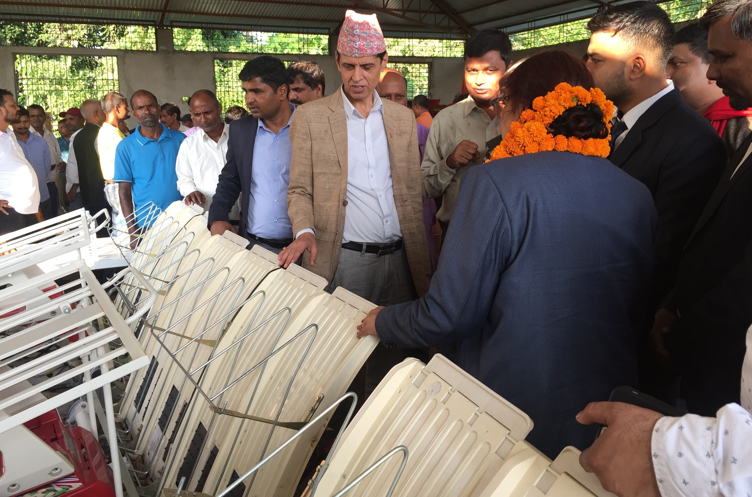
Prompt: For this image, determine the depth of the orange marigold garland near 544,116. (in m)
Response: About 1.54 m

Prompt: distance the spot at pixel 304,81 and the orange marigold garland near 544,116
(in m)
Response: About 2.29 m

Prompt: Am I right that the spot at pixel 560,233 is closer to the camera than the smartphone near 640,402, or not? Answer yes or no.
Response: No

Prompt: The spot at pixel 304,81 vs the spot at pixel 390,172: is the first one farther from the camera? Answer yes or no.
Response: Yes

